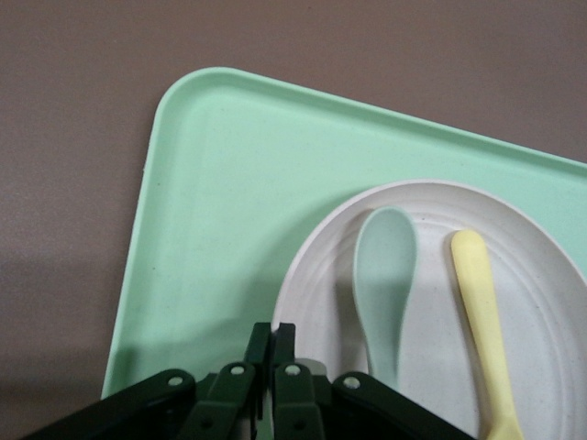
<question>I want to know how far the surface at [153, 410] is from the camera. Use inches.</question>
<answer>~4.0 inches.</answer>
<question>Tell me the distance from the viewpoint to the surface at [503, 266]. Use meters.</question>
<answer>~0.202 meters.</answer>
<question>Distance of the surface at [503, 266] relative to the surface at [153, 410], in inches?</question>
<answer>~7.5 inches.</answer>
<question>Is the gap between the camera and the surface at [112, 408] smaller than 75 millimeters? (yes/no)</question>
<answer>No.</answer>
